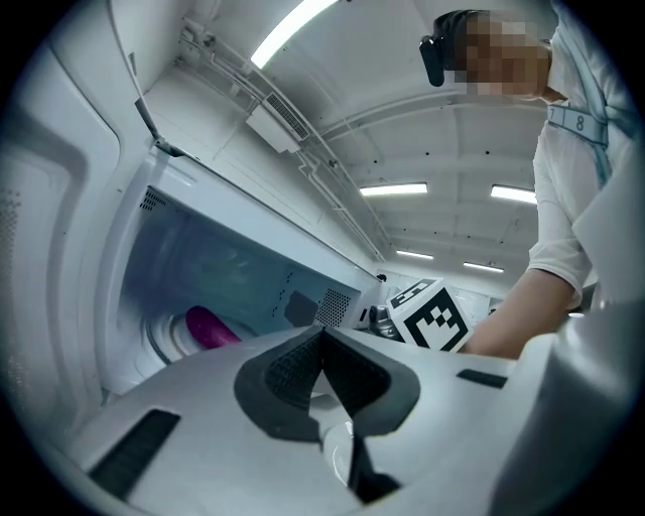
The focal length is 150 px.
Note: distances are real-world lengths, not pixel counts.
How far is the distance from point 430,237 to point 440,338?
5289mm

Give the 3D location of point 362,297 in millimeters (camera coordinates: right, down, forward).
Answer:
(65, 69, 241)

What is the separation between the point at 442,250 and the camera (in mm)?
4526

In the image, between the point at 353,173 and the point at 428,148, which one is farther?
the point at 353,173

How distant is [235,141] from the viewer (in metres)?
2.047

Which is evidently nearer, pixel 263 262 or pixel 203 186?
pixel 203 186

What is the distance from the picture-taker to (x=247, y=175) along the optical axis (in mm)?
2378

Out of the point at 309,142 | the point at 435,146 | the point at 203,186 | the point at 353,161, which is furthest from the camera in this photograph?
the point at 353,161

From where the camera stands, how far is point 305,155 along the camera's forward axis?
8.453 feet

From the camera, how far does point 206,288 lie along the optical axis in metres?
0.305

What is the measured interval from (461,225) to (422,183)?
8.250 feet

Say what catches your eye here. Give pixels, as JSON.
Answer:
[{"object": "eggplant", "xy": [208, 328]}]

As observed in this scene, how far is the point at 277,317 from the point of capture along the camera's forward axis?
1.207 feet

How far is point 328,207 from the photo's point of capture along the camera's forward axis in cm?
394.1

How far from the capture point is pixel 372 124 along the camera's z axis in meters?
1.891

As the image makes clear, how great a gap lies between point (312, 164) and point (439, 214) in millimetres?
3354

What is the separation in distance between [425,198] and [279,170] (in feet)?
10.989

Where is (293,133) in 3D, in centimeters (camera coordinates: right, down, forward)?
(-47.3, -199.9, 206.9)
